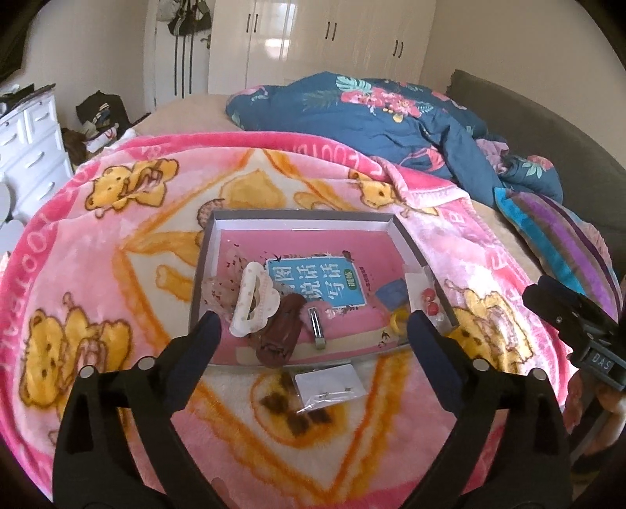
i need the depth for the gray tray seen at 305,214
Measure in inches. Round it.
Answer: 15
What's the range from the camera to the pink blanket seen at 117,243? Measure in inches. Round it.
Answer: 11
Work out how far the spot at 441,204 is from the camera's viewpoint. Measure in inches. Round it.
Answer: 21
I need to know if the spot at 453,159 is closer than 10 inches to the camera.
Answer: no
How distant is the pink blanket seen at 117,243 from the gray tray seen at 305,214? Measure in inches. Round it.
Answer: 12
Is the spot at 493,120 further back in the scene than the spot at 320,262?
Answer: yes
